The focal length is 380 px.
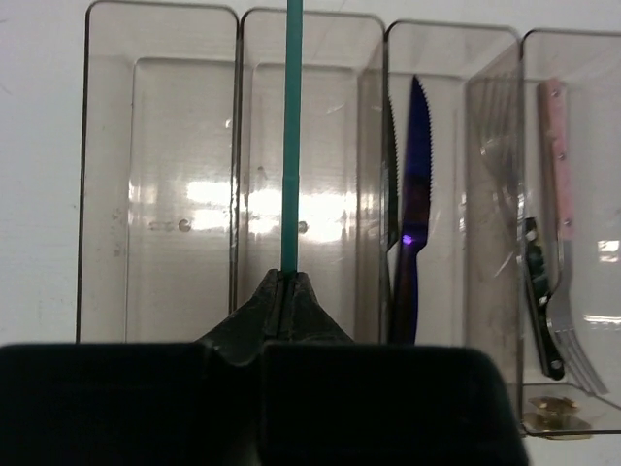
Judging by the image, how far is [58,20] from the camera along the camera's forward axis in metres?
0.25

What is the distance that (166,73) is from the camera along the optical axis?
0.26 m

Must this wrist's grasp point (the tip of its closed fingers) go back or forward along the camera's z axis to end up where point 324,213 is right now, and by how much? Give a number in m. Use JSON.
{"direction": "forward", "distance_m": 0.112}

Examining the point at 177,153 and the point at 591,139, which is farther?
the point at 591,139

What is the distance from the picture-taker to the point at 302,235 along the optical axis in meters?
0.26

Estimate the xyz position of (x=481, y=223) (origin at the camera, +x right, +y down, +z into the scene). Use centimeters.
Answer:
(12.5, -0.9, 26.5)

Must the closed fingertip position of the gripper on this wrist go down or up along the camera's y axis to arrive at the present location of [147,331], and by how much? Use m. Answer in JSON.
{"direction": "down", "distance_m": 0.046}

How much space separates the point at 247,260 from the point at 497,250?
165mm

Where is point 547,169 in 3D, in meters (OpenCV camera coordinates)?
(0.173, -0.048, 0.267)

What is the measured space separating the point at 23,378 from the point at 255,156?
0.24 meters

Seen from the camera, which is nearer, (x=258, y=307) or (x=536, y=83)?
(x=258, y=307)

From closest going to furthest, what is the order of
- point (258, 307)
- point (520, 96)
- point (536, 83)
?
point (258, 307), point (520, 96), point (536, 83)

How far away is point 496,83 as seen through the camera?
0.794ft

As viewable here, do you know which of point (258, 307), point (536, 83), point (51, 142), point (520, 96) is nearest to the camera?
point (258, 307)

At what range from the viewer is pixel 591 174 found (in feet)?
0.91

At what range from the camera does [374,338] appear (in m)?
0.26

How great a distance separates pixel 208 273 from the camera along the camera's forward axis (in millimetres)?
255

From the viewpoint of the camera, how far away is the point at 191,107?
0.840 ft

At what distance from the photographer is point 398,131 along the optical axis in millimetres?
266

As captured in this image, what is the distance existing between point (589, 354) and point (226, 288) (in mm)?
265

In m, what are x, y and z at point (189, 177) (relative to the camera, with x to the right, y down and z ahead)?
(-0.076, -0.040, 0.255)

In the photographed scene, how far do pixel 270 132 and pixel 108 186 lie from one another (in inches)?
4.47

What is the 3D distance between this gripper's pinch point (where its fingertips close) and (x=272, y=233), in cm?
11.2

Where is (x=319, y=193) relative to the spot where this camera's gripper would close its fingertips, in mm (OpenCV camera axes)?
(17, -46, 112)

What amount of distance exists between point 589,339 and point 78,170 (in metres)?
0.38

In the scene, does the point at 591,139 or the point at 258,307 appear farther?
the point at 591,139

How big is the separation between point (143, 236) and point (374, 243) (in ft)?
0.51
